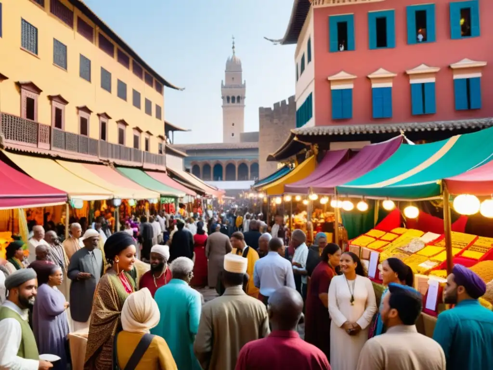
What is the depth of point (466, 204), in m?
4.289
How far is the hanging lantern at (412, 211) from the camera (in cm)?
643.8
